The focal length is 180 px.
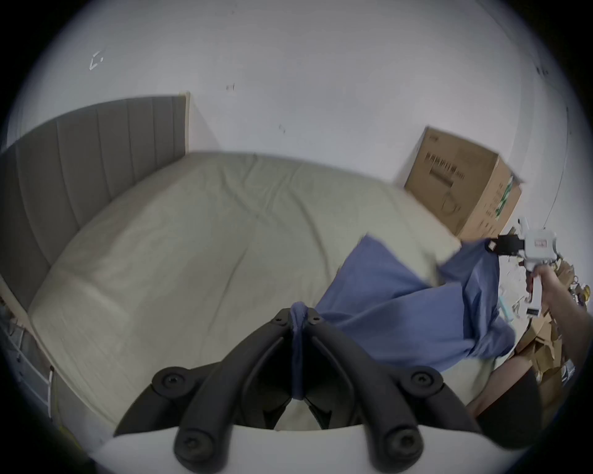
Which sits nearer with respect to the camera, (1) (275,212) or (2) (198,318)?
(2) (198,318)

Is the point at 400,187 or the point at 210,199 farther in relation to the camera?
the point at 400,187

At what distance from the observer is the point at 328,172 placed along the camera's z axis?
863 millimetres

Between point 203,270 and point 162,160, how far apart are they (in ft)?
2.45

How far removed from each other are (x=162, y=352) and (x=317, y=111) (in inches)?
45.11

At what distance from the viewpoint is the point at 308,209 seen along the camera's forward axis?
0.50 m

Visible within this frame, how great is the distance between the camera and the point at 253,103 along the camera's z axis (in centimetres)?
78.6

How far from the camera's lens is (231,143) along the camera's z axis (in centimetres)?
92.1

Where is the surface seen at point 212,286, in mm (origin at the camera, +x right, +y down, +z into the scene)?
(-133, 77, 252)

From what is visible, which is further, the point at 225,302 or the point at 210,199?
the point at 210,199

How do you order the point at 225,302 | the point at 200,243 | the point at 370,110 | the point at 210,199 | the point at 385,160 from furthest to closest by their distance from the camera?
the point at 385,160 → the point at 370,110 → the point at 210,199 → the point at 200,243 → the point at 225,302

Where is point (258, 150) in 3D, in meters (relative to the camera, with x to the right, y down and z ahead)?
(-0.231, -0.531, 0.967)

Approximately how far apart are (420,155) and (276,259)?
1.25 m

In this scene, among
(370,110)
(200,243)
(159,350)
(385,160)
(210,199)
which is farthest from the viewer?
(385,160)

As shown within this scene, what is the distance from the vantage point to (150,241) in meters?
0.28

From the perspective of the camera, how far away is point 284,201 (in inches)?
19.97

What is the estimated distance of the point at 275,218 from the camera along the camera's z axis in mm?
428

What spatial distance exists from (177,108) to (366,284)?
1.10 metres

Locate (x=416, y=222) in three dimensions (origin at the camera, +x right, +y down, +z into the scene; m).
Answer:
(0.509, -0.067, 0.633)

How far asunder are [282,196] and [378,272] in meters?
0.37

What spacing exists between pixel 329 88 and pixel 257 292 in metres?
1.07

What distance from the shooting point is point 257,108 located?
31.72 inches

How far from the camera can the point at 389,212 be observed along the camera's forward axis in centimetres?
62.8
